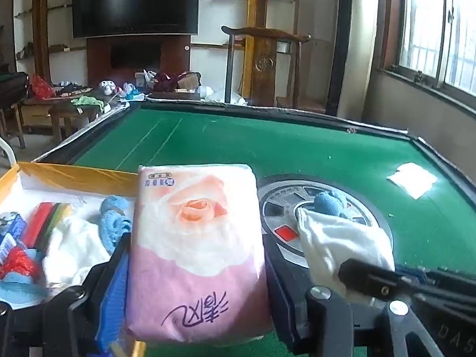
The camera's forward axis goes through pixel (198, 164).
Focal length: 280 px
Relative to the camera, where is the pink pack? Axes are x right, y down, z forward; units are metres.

0.000, 0.037, 0.094

